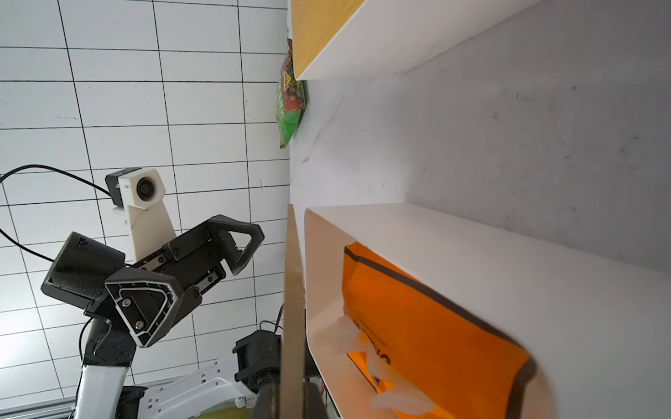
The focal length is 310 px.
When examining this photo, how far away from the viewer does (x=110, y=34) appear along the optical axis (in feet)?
1.851

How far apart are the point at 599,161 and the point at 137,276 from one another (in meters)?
0.273

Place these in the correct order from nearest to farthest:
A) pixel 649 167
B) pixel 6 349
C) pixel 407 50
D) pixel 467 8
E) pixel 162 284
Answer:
1. pixel 649 167
2. pixel 467 8
3. pixel 162 284
4. pixel 407 50
5. pixel 6 349

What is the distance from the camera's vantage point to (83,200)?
0.601 meters

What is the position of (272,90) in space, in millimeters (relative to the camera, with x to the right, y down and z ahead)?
(-151, -255, 711)

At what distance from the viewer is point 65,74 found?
546 millimetres

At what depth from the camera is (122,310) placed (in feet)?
0.678

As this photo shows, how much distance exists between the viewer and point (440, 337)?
0.430 ft

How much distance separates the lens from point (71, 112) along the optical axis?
562 millimetres

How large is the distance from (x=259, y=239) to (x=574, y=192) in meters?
0.224

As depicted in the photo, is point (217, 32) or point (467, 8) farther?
point (217, 32)

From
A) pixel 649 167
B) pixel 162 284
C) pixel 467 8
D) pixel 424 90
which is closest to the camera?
pixel 649 167

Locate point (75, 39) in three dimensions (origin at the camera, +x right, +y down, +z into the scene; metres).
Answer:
(-0.508, -0.311, 0.543)

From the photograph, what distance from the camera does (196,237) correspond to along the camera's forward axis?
0.281 meters

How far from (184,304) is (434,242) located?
8.19 inches

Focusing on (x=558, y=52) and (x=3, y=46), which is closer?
(x=558, y=52)

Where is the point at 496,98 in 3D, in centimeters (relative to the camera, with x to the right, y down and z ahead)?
(9.5, -6.2, 20.7)

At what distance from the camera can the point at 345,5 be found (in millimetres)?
166

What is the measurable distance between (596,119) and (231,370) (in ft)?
1.695

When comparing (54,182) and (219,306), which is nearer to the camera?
(54,182)

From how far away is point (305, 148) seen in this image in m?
0.592

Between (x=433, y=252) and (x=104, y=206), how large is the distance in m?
0.731

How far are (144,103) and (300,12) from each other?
53.8 centimetres
